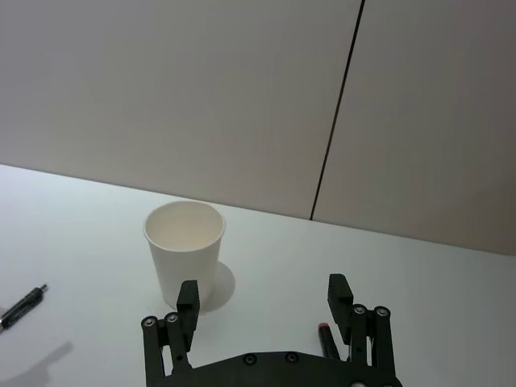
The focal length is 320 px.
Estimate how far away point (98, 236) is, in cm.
46.7
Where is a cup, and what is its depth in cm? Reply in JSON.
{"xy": [183, 231], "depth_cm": 38.6}
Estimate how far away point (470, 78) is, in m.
0.394
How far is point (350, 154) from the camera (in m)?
0.479
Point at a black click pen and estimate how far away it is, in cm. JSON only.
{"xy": [33, 298], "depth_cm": 37.3}
